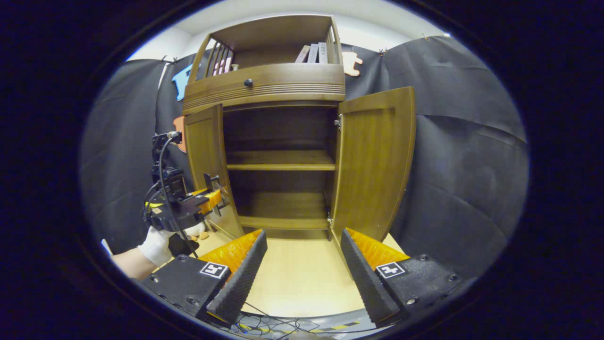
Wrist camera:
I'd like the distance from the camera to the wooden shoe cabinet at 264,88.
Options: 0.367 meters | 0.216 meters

0.367 meters

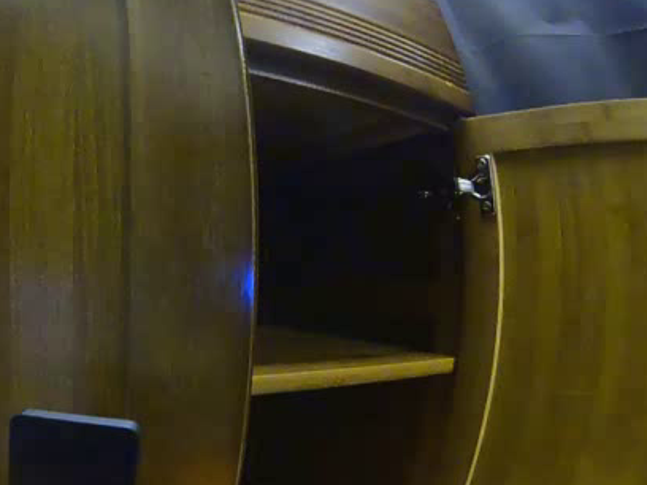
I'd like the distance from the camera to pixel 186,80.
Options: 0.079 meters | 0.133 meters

0.133 meters

